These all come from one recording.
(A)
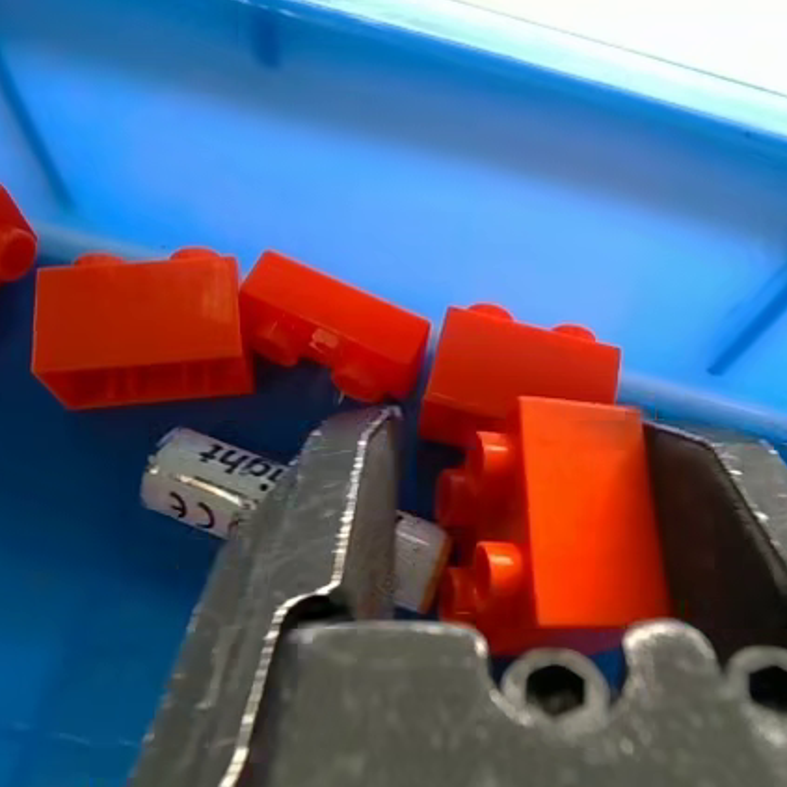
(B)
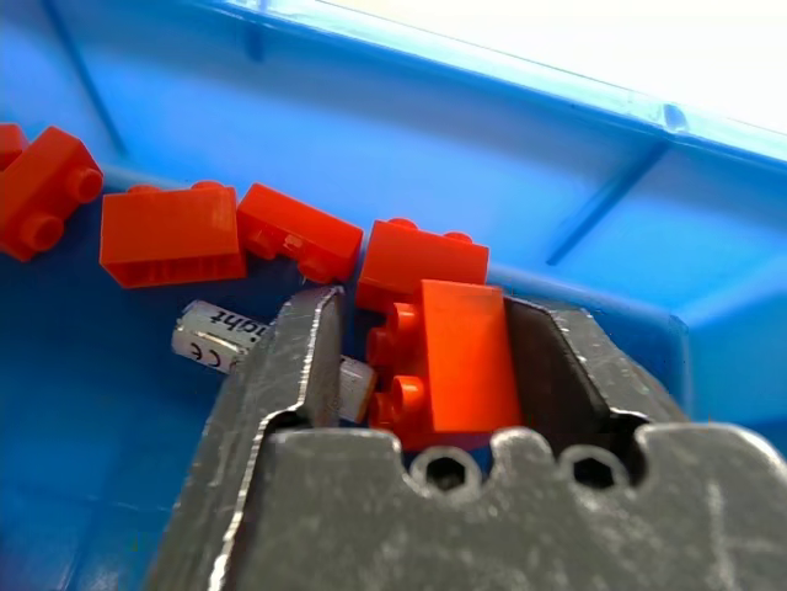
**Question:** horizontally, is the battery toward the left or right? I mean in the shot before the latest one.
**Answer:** Left

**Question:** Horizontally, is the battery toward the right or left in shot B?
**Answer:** Left

